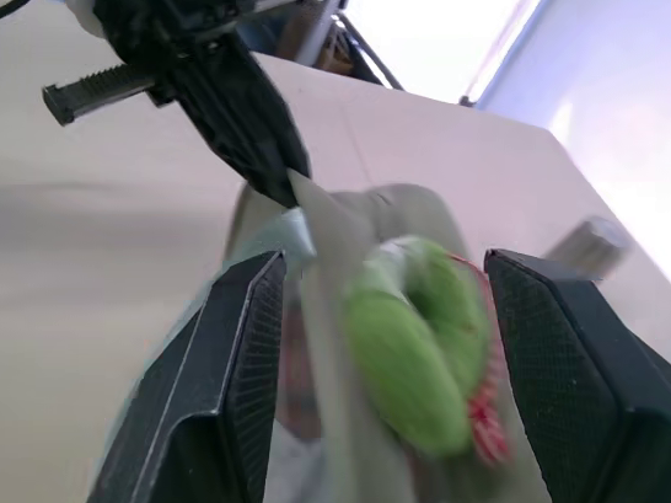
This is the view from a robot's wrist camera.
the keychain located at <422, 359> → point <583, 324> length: 7.8 centimetres
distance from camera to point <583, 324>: 6.7 centimetres
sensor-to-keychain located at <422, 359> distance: 14.1 centimetres
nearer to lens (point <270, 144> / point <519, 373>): point <519, 373>
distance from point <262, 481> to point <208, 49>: 16.6 centimetres
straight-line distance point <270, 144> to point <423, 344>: 10.7 centimetres
